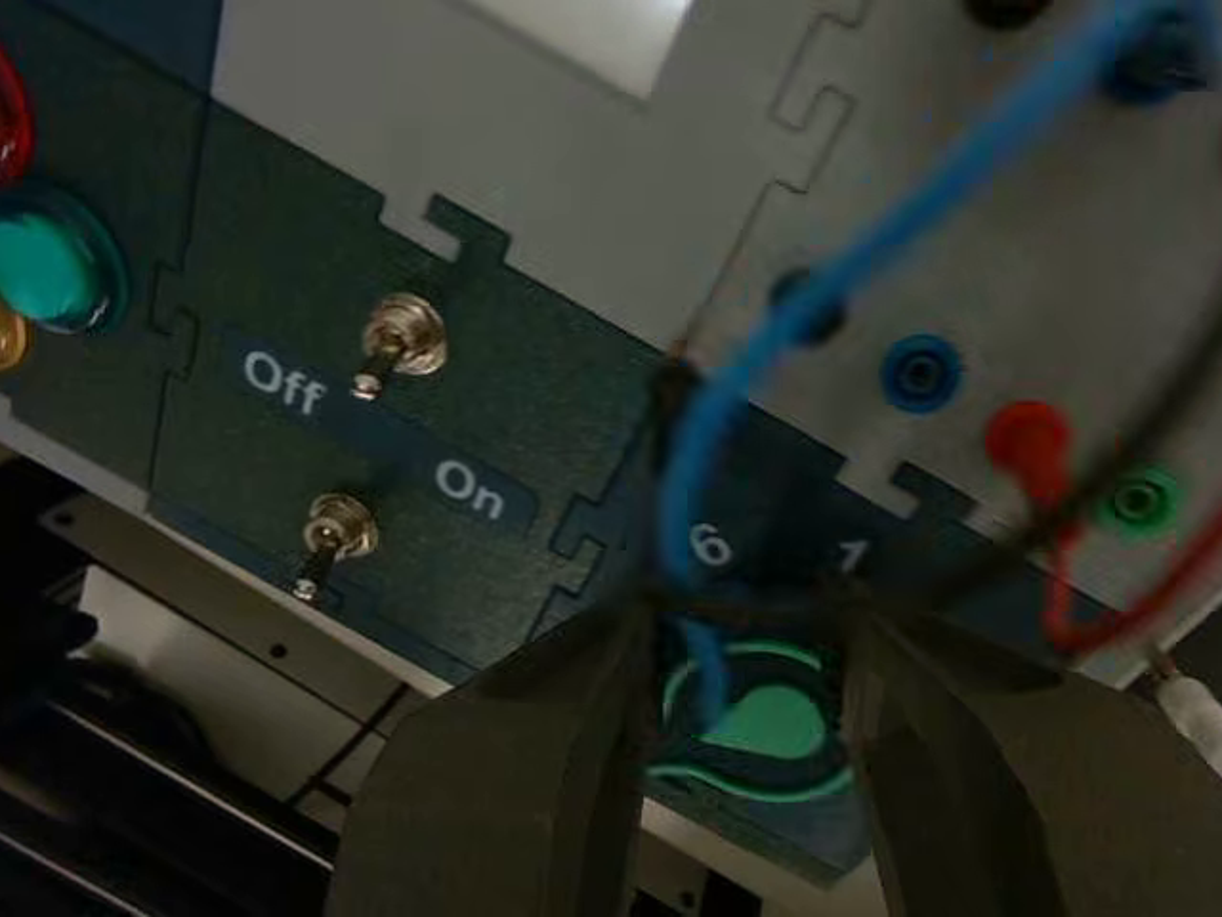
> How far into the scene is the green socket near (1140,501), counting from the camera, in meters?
0.146 m
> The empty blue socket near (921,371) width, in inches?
0.5 in
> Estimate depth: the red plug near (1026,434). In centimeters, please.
14.2 cm
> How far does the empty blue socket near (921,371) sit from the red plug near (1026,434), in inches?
0.8 in
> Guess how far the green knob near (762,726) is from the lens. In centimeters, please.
16.1 cm
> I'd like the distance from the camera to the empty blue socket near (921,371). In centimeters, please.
14.4 cm
